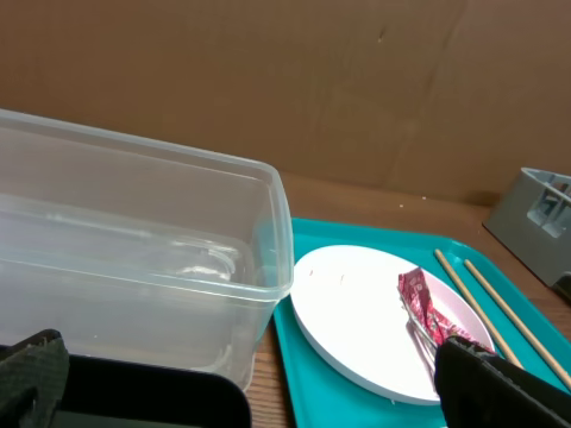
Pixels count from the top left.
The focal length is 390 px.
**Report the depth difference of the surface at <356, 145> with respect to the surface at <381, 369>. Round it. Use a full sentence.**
From the camera, the surface at <356, 145> is more distant than the surface at <381, 369> by 31 cm.

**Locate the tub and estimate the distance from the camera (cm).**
<86, 249>, 34 cm

